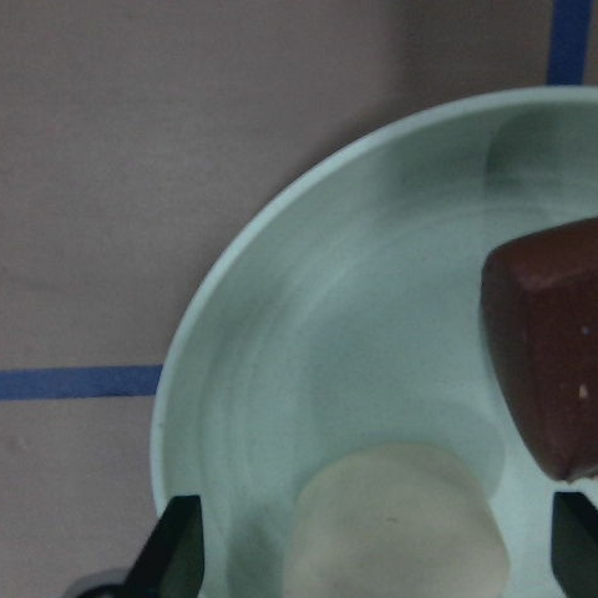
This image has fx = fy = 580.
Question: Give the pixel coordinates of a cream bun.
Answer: [394, 523]

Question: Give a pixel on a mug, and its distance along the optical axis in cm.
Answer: I don't see the mug anywhere in the frame.

